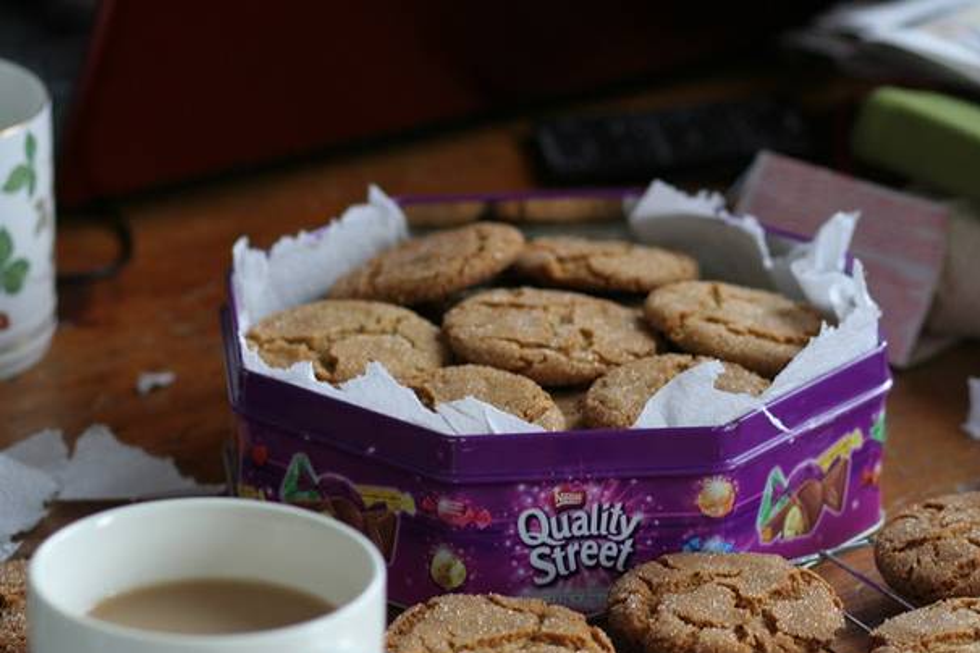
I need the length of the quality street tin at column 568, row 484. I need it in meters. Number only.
0.209

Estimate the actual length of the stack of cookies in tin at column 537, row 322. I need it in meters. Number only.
0.196

